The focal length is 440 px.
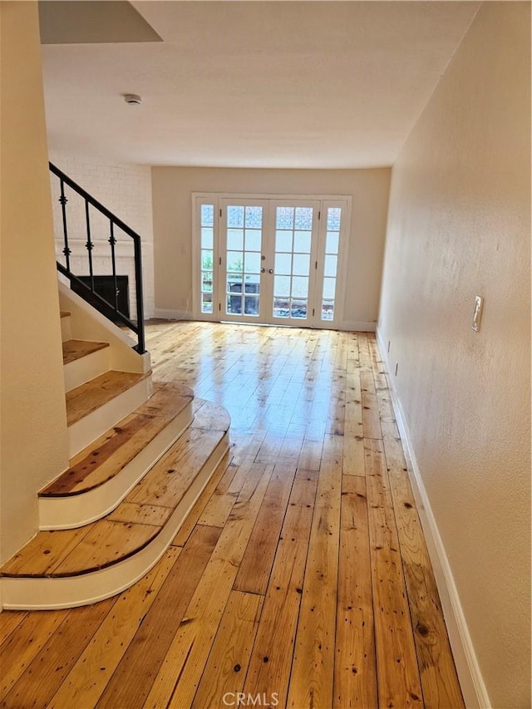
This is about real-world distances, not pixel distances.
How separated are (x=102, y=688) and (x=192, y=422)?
1.66m

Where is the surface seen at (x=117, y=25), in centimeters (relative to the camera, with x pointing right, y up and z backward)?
(-75, 166, -221)

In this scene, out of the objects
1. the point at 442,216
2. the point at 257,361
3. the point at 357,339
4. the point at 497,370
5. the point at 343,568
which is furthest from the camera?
the point at 357,339

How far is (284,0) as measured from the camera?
185cm

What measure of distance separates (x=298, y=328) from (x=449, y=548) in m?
5.31

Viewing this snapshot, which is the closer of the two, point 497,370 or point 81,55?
point 497,370

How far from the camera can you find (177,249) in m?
7.03

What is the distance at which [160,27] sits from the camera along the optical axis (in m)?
2.12

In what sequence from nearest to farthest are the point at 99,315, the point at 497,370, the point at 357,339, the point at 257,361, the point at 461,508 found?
the point at 497,370 → the point at 461,508 → the point at 99,315 → the point at 257,361 → the point at 357,339

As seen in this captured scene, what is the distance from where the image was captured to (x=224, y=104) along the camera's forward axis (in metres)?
3.30

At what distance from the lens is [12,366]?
5.03ft

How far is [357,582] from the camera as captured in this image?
1790 mm

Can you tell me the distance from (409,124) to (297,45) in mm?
1824

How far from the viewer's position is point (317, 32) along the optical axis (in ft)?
6.93

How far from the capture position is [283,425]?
3.26 meters

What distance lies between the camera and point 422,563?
1.91 meters

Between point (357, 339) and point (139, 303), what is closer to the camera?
point (139, 303)

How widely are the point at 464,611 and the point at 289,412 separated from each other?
2157 millimetres

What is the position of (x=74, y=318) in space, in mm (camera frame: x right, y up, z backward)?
(-1225, 228, -2795)

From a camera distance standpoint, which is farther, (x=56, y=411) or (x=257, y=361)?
(x=257, y=361)

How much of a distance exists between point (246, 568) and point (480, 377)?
121 centimetres

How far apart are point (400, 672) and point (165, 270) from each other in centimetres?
655

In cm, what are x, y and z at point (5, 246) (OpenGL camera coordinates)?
(-87, 36, -146)
